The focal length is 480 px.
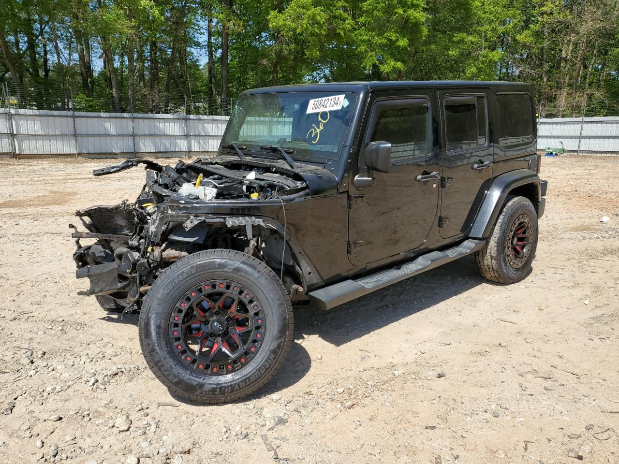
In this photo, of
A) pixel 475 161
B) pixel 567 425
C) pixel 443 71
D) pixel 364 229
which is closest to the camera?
pixel 567 425

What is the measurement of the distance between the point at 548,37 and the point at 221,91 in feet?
81.5

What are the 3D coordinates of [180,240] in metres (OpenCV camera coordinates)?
(-0.92, 0.06, 3.44)

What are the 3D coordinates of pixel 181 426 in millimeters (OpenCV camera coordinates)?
(-808, 1222, 3037)

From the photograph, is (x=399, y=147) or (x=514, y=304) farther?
(x=514, y=304)

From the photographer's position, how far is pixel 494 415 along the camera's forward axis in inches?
124

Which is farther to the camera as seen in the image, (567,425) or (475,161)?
(475,161)

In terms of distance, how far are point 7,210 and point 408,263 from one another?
26.7 ft

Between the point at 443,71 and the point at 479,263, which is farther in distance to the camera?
the point at 443,71

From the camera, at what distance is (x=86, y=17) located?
21.7 m

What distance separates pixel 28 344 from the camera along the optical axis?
3967 millimetres

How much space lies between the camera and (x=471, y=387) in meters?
3.46

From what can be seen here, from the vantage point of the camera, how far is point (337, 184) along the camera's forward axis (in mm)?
3705

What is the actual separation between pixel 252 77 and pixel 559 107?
19.9 meters

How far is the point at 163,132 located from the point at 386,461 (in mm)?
22016

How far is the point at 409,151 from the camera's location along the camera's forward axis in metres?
4.28

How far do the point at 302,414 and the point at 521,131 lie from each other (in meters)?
4.11

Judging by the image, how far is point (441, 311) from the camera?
4.82 metres

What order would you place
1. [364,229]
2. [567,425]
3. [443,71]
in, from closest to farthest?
[567,425]
[364,229]
[443,71]

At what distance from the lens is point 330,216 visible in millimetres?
3709

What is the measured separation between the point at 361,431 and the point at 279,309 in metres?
0.93

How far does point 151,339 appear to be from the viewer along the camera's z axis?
309 centimetres

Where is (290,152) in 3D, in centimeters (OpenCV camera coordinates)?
(-16, -68, 412)
